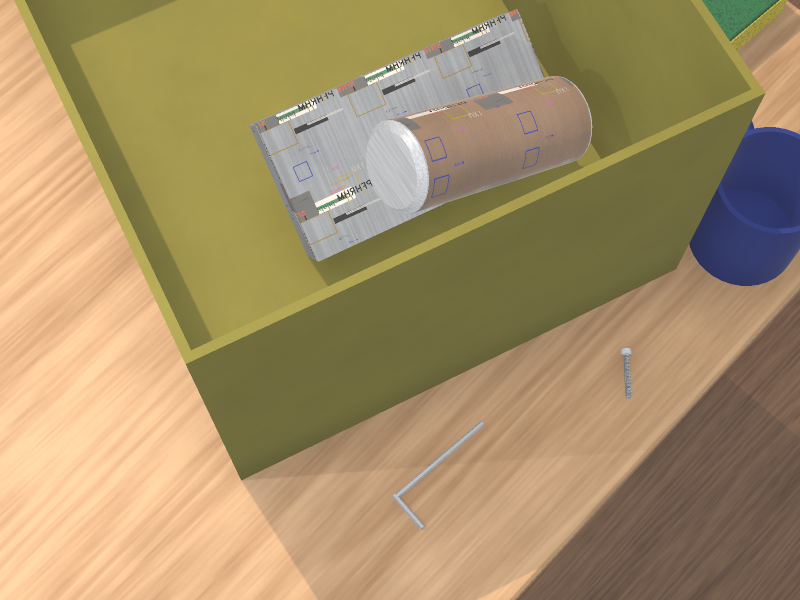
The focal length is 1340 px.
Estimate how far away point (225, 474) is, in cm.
79.3
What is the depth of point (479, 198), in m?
0.854
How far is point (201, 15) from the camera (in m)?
0.903
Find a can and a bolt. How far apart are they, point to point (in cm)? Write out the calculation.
Can: pixel (477, 143), depth ≈ 73.3 cm
Bolt: pixel (627, 375), depth ≈ 81.0 cm
Gap across the image ≈ 16.3 cm
Depth gap = 81.0 − 73.3 = 7.7 cm
Total distance = √(gap across the image² + depth gap²) = √(16.3² + 7.7²) = 18.0 cm
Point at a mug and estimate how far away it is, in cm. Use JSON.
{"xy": [762, 201], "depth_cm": 85.2}
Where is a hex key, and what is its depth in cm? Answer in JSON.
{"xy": [428, 470], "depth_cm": 79.1}
